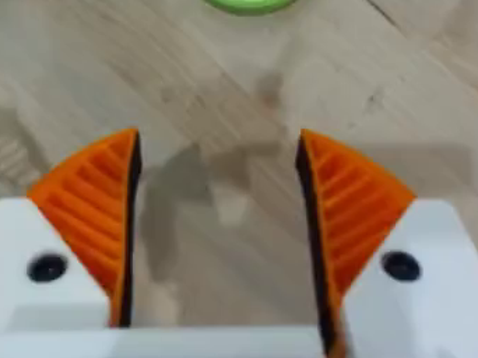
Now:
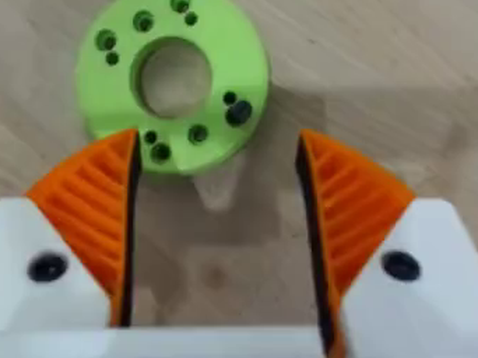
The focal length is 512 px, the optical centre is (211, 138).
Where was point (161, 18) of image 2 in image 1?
out of view
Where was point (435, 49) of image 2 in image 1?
out of view
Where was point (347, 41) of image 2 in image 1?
out of view
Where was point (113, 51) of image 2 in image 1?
out of view
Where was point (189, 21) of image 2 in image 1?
out of view
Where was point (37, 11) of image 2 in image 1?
out of view
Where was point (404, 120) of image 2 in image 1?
out of view
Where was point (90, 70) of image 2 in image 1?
out of view
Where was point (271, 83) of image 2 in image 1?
out of view
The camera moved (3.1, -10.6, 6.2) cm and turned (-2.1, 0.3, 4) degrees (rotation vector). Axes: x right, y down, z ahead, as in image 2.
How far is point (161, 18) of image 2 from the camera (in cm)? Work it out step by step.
Same point in image 1: out of view, so can't triangulate
Depth by eye ≈ 23.1 cm
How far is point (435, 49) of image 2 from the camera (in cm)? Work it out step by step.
Same point in image 1: out of view, so can't triangulate
Depth by eye ≈ 24.5 cm
